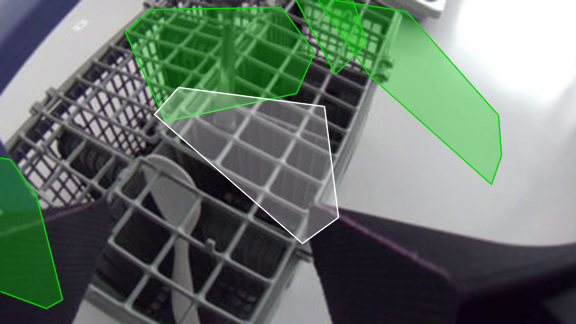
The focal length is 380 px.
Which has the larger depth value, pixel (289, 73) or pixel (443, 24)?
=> pixel (443, 24)
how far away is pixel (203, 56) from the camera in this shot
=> 18.7 centimetres
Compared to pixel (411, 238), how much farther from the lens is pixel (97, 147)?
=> 8.8 centimetres
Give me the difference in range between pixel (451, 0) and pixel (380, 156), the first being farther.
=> 13.9 centimetres
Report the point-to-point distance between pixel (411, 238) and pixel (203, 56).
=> 15.2 centimetres
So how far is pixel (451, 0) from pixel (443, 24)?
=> 6.5 centimetres
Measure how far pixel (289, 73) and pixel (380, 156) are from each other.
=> 14.2 centimetres
